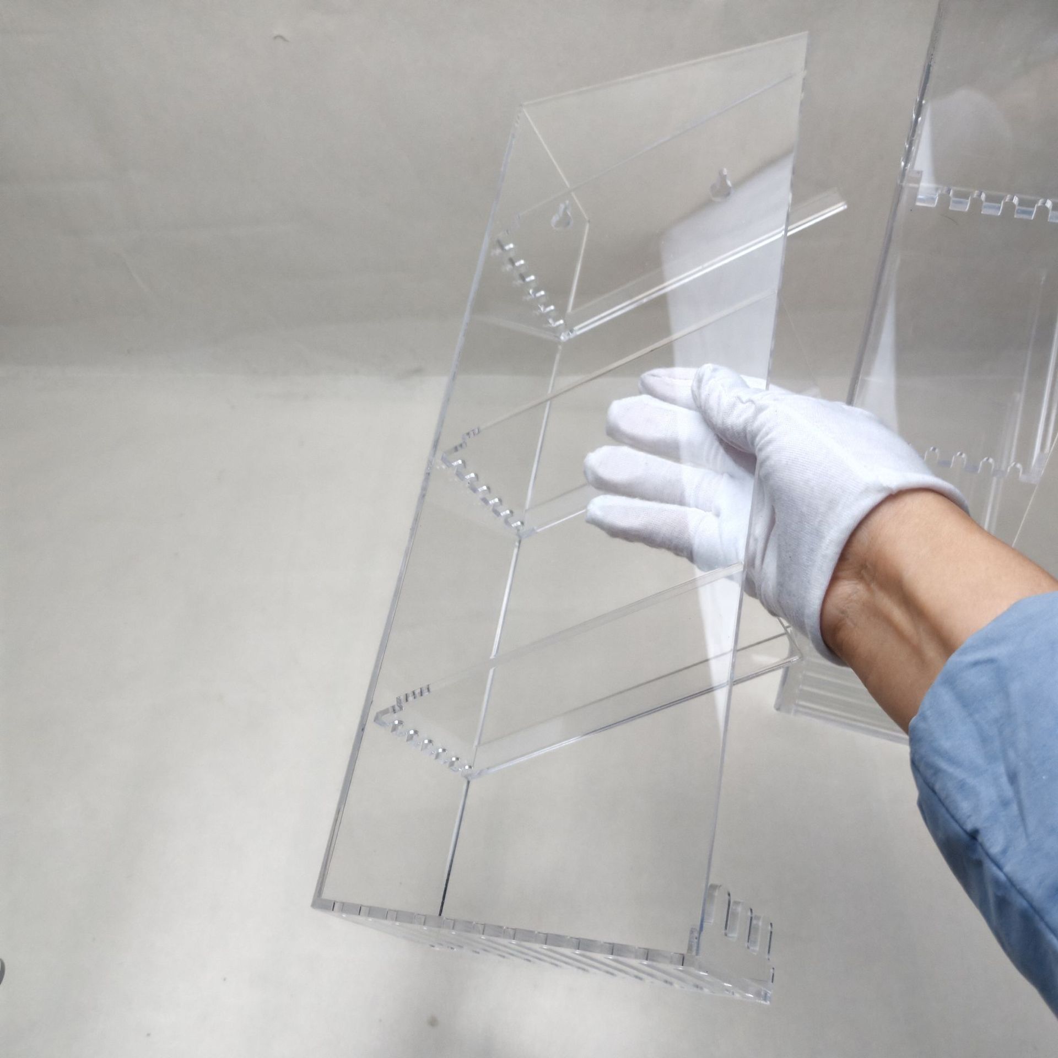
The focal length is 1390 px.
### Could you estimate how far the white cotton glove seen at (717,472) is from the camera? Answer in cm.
It's roughly 68.6 cm from the lens.

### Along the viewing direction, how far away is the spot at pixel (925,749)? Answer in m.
I'd estimate 0.518 m.

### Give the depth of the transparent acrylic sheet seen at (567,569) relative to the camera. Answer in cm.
About 76.0 cm from the camera.

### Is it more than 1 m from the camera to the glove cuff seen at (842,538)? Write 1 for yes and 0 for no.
0

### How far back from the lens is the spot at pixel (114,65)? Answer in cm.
Its depth is about 98.4 cm.

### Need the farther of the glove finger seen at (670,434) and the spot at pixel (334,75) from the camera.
It's the spot at pixel (334,75).

